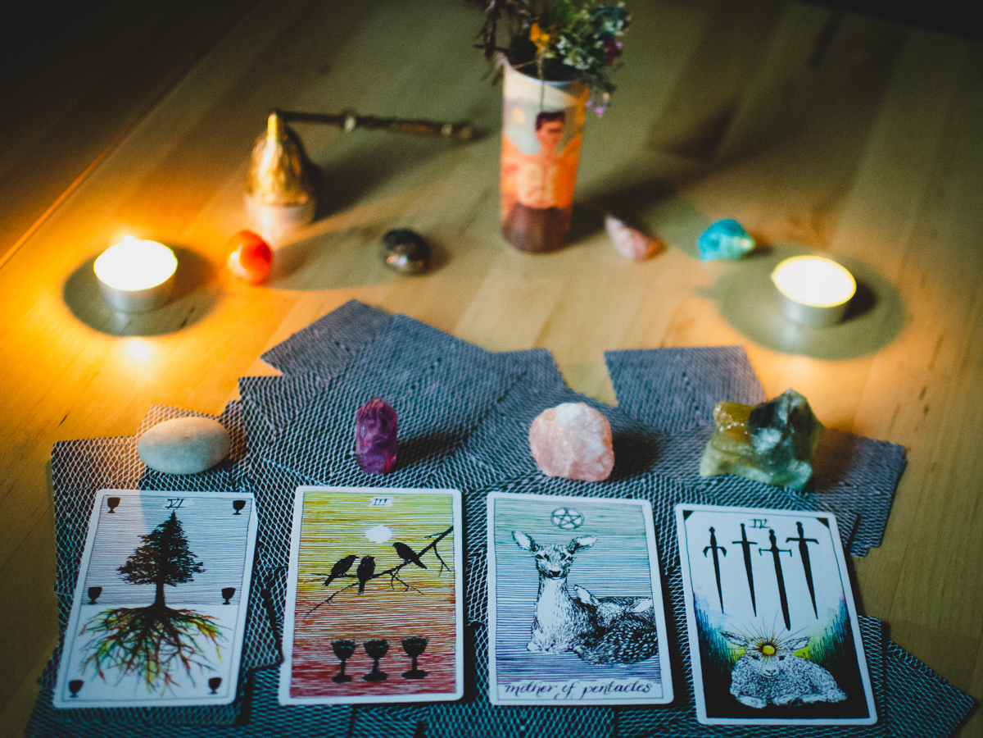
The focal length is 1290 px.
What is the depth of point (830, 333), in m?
0.648
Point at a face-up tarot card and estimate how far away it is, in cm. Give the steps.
Pixel: (158, 601)
Opposite edges: (115, 705), (206, 493)
Apparent size = √((206 - 115)² + (705 - 493)²) = 231 px
Physical size ≈ 9.2 cm
Depth = focal length × physical size / apparent size = 1290 × 9.2 / 231 = 51.4 cm
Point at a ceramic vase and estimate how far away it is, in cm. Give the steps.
Pixel: (539, 159)
Opposite edges: (535, 252), (542, 80)
Apparent size = √((542 - 535)² + (252 - 80)²) = 172 px
Physical size ≈ 8.3 cm
Depth = focal length × physical size / apparent size = 1290 × 8.3 / 172 = 62.3 cm
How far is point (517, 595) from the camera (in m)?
0.530
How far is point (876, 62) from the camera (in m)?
0.833
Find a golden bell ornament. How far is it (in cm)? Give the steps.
Pixel: (279, 180)
Opposite edges: (275, 110), (281, 231)
Apparent size = √((281 - 275)² + (231 - 110)²) = 121 px
Physical size ≈ 6.2 cm
Depth = focal length × physical size / apparent size = 1290 × 6.2 / 121 = 66.1 cm
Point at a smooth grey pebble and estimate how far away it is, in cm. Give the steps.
Pixel: (183, 444)
Opposite edges: (137, 451), (228, 439)
Apparent size = √((228 - 137)² + (451 - 439)²) = 92 px
Physical size ≈ 3.9 cm
Depth = focal length × physical size / apparent size = 1290 × 3.9 / 92 = 54.7 cm
